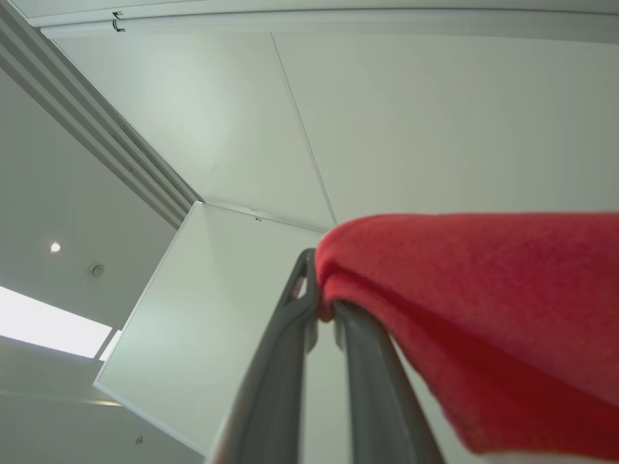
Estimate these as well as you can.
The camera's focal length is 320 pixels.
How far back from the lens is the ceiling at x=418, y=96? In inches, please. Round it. 24 in
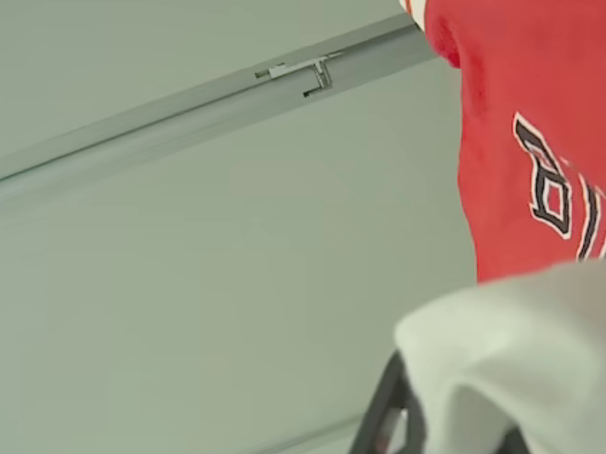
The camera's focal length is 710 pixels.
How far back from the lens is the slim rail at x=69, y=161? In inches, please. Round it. 31 in
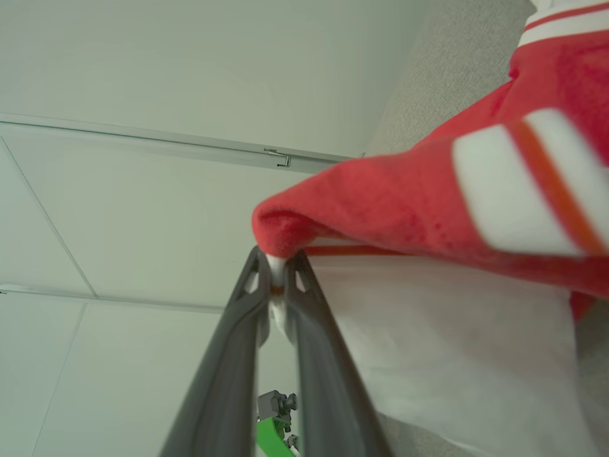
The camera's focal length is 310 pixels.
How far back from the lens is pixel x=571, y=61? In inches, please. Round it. 6 in
